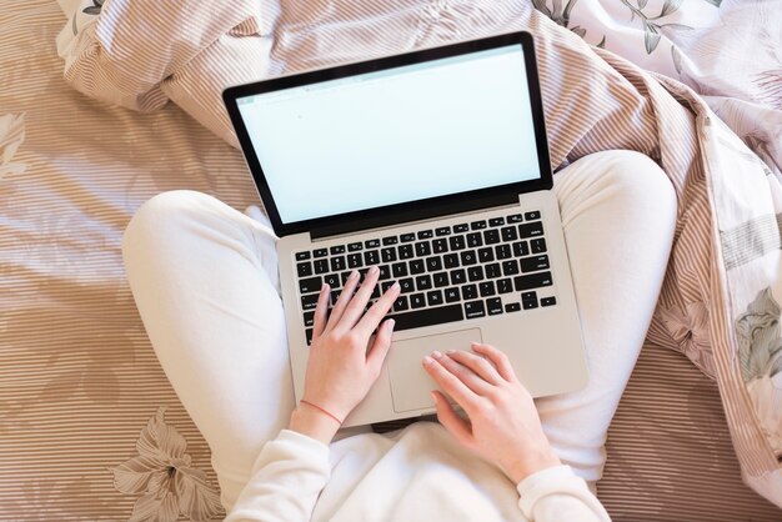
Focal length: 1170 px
**Question:** Estimate depth: the white pajama pant. Answer in centimeters. Roughly is fine. Write numbers in words.
**Answer:** One hundred twenty-four centimetres.

**Question:** Estimate depth: the laptop screen near (394, 135). Answer in centimeters. Roughly is fine. Write numbers in words.
**Answer:** One hundred nineteen centimetres.

**Question:** Estimate depth: the laptop keyboard. Answer in centimeters. Roughly is fine. Write numbers in words.
**Answer:** One hundred twenty-five centimetres.

**Question:** Estimate depth: the laptop key near (427, 317). Answer in centimeters. Roughly is fine. Write numbers in words.
**Answer:** One hundred twenty-four centimetres.

**Question:** Estimate depth: the spot at (206, 5). Answer in centimeters. Roughly is fine. Write numbers in words.
**Answer:** One hundred thirty-four centimetres.

**Question:** Estimate depth: the laptop bezel. Answer in centimeters. Roughly is fine. Write numbers in words.
**Answer:** One hundred twenty-five centimetres.

**Question:** Is the distance from the camera to the spot at (108, 54) smaller than the distance from the camera to the spot at (270, 98)?
**Answer:** No.

**Question:** Give the depth of the laptop near (419, 209) relative to the camera. Answer in centimeters. Roughly is fine. Write numbers in words.
**Answer:** One hundred twenty-five centimetres.

